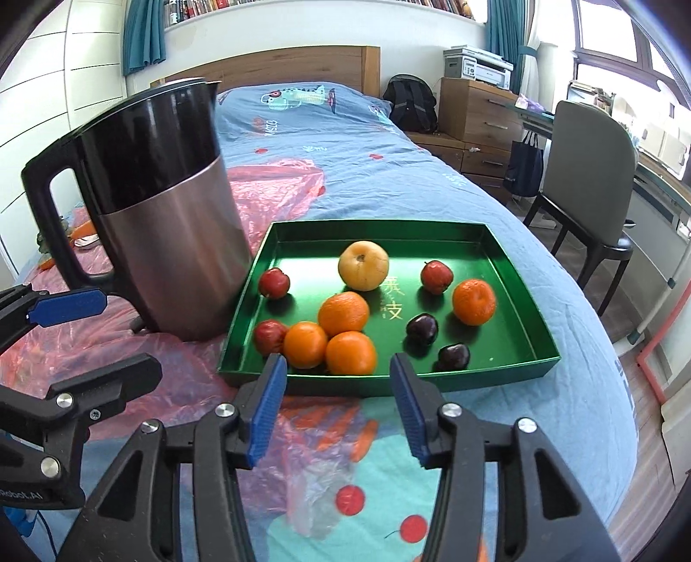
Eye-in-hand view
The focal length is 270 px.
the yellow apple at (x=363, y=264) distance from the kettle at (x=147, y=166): 20.8 centimeters.
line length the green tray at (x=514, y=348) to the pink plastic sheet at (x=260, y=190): 48.2 centimeters.
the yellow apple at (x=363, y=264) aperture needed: 4.9 centimeters.
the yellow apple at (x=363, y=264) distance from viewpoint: 25.7 centimeters.
